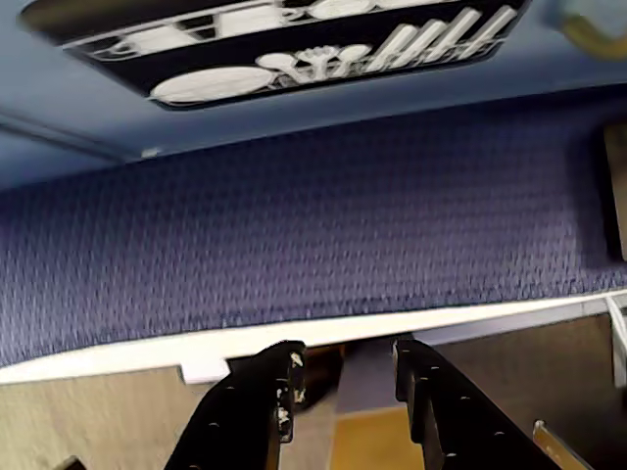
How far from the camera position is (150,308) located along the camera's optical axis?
9.95 inches

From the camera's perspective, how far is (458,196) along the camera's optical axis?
25.0 centimetres

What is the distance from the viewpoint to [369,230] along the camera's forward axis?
251 millimetres

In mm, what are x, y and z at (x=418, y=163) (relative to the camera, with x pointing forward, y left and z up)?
(247, -32, 26)

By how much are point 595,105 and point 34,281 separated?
0.233 m

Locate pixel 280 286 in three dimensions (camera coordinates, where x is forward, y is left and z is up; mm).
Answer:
(253, 22, -22)

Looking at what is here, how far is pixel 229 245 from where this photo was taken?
250mm

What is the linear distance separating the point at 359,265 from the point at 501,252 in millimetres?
57

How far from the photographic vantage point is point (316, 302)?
25.4 centimetres

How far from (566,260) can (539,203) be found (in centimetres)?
2.7

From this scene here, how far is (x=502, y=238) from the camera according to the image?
25.3 centimetres

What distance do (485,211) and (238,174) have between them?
0.097 m

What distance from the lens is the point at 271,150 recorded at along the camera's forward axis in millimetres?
245

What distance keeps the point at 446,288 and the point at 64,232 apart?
0.153 meters

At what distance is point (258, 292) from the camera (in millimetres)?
253

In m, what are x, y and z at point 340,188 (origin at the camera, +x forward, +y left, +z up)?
(0.248, -0.002, 0.017)

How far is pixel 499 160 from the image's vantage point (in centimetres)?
24.8

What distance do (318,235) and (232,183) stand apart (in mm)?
39
